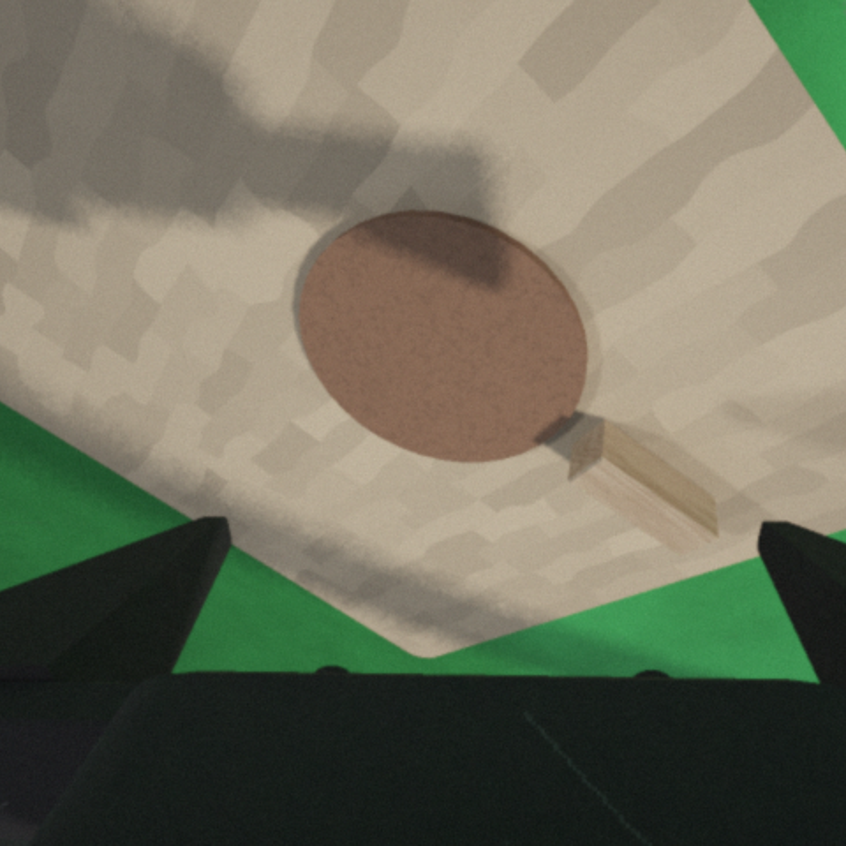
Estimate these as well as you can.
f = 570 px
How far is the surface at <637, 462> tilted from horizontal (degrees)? 90
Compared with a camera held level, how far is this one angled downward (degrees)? 44
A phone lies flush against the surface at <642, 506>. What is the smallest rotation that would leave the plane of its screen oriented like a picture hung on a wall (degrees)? 90
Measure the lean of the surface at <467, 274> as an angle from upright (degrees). 90
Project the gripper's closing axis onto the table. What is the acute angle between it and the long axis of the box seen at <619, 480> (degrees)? 35
